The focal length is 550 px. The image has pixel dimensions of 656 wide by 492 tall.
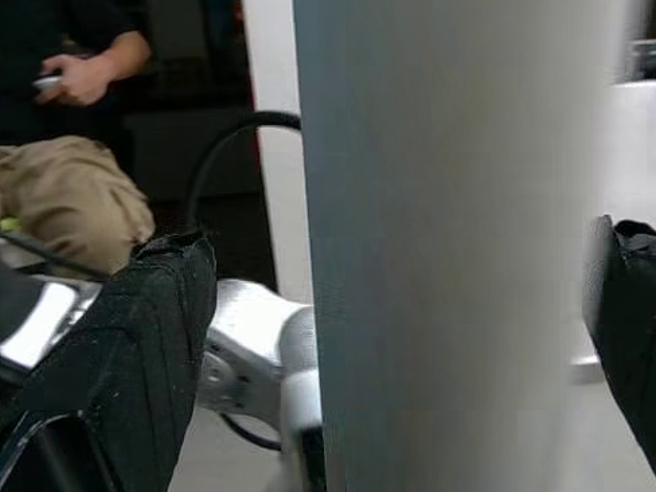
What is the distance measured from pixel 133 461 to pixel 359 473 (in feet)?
0.11

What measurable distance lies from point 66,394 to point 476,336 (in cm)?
5.2

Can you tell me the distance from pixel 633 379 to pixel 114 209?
3.165ft

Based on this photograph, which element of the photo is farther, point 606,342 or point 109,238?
point 109,238

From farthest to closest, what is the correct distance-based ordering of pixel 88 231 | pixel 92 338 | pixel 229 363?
pixel 88 231 → pixel 229 363 → pixel 92 338

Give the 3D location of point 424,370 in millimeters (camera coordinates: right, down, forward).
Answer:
(13, 17, 76)

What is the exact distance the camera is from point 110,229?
3.100 feet

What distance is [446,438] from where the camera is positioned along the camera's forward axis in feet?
0.26

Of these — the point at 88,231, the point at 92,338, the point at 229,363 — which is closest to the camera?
the point at 92,338

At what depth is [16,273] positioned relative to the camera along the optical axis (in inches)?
12.14

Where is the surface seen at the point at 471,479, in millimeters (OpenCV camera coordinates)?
(21, 34, 82)

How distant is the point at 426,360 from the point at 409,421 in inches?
0.41

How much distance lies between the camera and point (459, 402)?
7.5cm

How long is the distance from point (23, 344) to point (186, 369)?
259 mm

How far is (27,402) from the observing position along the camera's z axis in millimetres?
64

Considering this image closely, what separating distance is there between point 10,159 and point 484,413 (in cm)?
107.7

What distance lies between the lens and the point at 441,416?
0.08m

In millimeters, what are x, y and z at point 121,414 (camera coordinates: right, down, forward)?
(-25, 21, 69)

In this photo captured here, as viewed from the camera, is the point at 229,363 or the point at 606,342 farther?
the point at 229,363

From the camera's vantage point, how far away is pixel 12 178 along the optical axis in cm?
96.5

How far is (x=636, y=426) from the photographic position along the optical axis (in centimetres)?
8.6

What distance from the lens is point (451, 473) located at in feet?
0.27
